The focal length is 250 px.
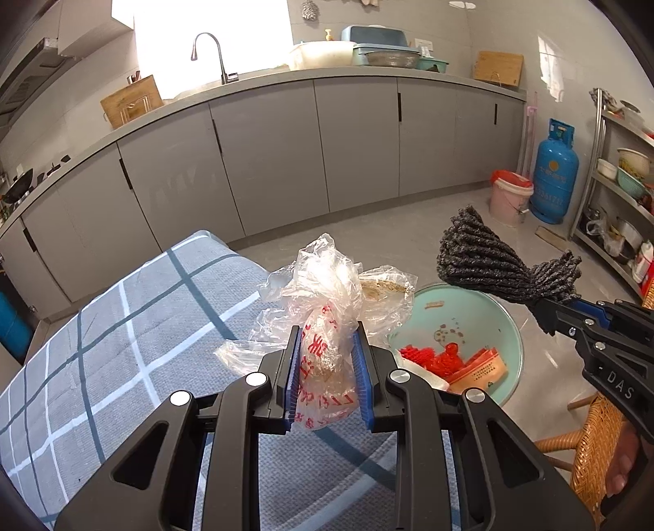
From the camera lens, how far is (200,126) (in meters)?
0.780

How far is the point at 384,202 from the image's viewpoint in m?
1.290

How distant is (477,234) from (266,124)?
97.8 centimetres

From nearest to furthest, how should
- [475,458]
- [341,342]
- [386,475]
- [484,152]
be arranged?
[475,458]
[341,342]
[386,475]
[484,152]

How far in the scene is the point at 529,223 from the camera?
3.723 feet

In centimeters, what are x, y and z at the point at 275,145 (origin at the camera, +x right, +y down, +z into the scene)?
(-19.9, -50.3, 93.5)

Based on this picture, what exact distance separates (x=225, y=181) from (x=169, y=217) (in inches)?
12.11

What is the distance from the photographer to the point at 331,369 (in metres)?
0.098

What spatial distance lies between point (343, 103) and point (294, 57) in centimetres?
32.8

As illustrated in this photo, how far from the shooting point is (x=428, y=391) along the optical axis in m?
0.065

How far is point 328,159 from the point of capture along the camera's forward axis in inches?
41.17

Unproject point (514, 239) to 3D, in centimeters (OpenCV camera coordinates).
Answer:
(99.3, -15.0, 104.1)

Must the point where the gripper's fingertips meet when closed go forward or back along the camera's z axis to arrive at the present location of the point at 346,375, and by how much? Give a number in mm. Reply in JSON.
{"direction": "back", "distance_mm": 33}

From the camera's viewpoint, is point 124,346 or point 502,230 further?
point 502,230

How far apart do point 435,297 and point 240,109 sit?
0.926m

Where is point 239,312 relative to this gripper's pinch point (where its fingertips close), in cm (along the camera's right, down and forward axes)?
(-8.9, 1.2, 12.3)

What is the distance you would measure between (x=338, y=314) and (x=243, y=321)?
16.7cm

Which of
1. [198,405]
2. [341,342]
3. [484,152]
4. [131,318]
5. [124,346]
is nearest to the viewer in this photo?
[198,405]

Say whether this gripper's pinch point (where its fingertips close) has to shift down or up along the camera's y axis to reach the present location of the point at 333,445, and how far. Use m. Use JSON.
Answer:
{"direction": "down", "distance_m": 0.090}

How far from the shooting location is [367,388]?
2.79 inches

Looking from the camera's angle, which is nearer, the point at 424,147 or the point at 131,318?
the point at 131,318

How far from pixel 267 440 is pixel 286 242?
3.563ft

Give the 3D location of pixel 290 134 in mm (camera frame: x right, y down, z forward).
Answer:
(-137, -548, 925)

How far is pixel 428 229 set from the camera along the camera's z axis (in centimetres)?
116.7

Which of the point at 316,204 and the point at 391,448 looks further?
the point at 316,204

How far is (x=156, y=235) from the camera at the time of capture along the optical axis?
0.968 m

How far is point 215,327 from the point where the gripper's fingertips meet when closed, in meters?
0.161
